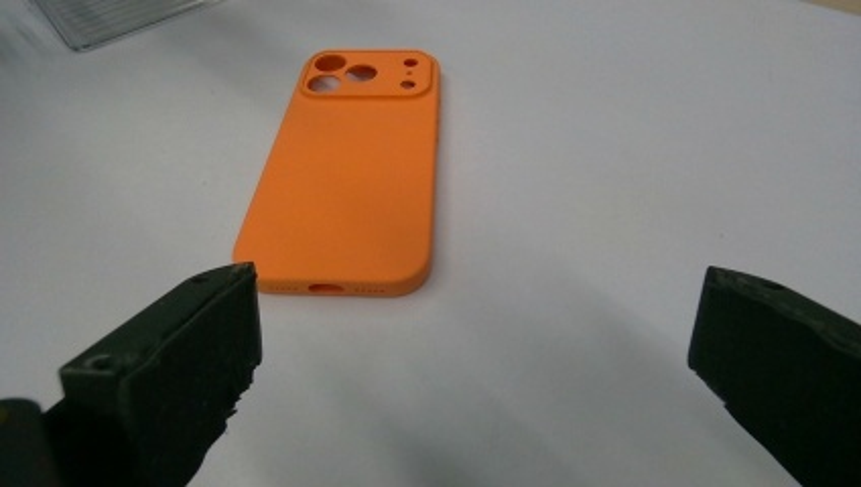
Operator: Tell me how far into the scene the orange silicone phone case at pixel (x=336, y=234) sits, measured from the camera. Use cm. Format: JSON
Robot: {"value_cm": 16.8}
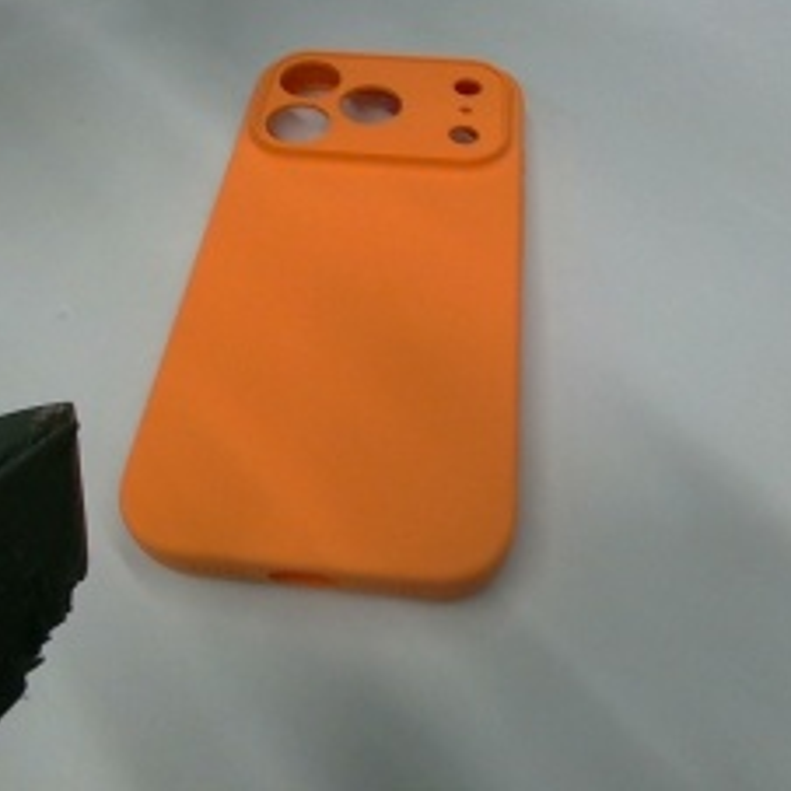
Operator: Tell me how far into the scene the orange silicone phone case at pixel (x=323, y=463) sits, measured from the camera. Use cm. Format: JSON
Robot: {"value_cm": 14.4}
